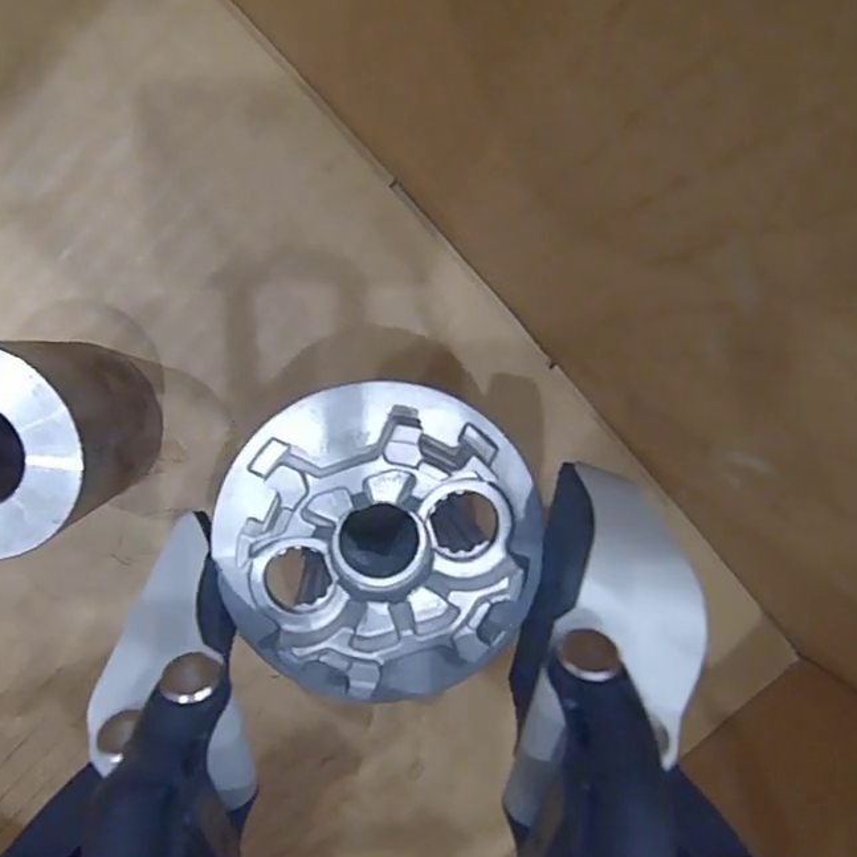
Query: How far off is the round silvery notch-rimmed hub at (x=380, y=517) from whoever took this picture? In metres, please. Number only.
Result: 0.112
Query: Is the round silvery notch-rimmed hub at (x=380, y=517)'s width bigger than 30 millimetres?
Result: Yes.
